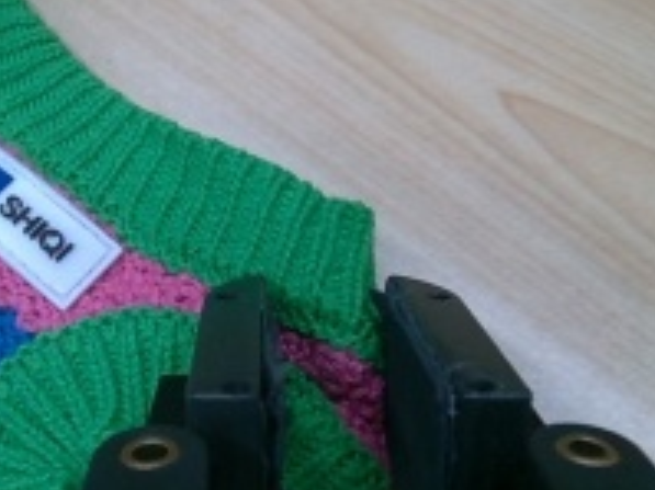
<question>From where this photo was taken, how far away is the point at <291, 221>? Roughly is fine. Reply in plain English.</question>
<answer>The z-distance from the camera to the point at <291, 221> is 11 cm.</answer>
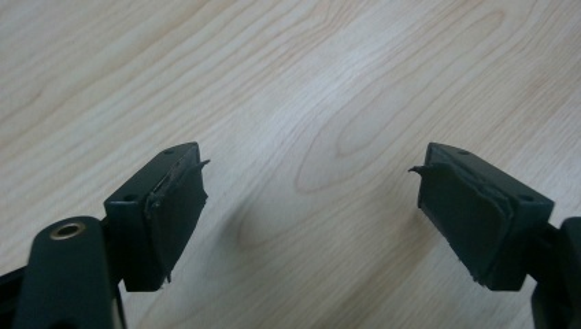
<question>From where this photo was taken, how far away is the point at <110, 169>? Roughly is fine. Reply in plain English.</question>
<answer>The z-distance from the camera to the point at <110, 169> is 13 cm.</answer>
